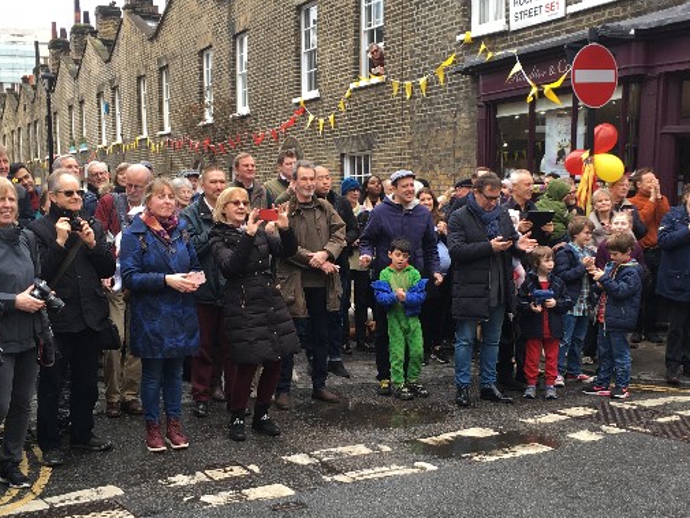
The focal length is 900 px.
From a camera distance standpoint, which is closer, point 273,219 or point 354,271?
point 273,219

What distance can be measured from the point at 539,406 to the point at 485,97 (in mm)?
8130

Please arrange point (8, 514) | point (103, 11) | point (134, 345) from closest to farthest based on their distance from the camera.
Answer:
point (8, 514), point (134, 345), point (103, 11)

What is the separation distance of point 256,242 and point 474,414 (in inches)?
96.5

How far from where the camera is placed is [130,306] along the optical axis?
6760 mm

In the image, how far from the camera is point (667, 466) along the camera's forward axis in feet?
19.9

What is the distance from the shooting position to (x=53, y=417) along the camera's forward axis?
646 centimetres

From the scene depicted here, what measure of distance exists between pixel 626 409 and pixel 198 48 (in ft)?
68.2

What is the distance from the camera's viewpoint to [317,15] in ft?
65.4

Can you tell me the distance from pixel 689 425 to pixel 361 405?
281 cm

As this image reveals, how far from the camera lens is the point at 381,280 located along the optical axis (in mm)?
8390

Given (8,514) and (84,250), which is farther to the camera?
(84,250)

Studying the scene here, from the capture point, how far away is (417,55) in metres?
16.8

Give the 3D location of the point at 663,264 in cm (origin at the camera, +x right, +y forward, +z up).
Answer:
(326, 918, -6)

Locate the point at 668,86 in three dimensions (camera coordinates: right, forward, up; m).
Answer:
(4.33, 12.10, 2.29)

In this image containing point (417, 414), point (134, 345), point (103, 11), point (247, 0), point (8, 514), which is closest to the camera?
point (8, 514)

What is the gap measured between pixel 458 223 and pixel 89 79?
30626 millimetres

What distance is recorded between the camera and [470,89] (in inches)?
614

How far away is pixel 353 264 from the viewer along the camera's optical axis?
10458mm

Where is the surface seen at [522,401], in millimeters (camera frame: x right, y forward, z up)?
(1656, 8286, -1325)

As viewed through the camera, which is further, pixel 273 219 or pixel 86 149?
pixel 86 149

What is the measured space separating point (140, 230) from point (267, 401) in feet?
5.58

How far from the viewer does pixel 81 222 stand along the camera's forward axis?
6182 mm
